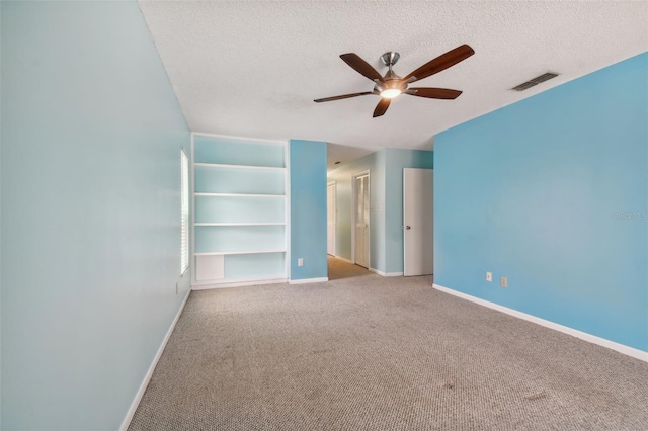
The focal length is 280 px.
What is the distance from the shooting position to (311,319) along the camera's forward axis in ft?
10.4

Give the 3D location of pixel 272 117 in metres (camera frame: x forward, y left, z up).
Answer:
(3.72, 0.68, 1.29)

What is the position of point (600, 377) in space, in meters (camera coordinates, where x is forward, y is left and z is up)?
(2.02, -1.99, -1.17)

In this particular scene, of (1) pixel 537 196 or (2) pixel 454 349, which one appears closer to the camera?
(2) pixel 454 349

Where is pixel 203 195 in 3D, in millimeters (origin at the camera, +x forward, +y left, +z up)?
(4500, 1932, 315)

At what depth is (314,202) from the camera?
16.3ft

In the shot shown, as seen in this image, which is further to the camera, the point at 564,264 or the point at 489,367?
the point at 564,264

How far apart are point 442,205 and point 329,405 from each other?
352 cm

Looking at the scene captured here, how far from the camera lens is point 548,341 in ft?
8.54

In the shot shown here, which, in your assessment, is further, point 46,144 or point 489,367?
point 489,367

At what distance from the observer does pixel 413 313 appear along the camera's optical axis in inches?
133

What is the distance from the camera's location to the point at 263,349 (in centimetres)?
246

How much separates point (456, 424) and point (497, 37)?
102 inches

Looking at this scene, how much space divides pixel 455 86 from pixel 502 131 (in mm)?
1075

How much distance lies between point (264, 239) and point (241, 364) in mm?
2829

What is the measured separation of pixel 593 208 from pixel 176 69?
397 cm

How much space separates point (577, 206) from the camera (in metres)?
2.71

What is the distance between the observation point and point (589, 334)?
260cm

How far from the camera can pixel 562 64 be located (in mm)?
2447

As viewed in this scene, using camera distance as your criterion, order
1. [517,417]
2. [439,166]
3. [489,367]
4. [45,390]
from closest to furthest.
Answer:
[45,390]
[517,417]
[489,367]
[439,166]

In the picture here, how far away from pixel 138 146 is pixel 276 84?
1502mm

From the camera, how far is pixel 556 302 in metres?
2.87

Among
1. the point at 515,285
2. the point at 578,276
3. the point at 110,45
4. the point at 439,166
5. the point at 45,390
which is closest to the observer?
the point at 45,390
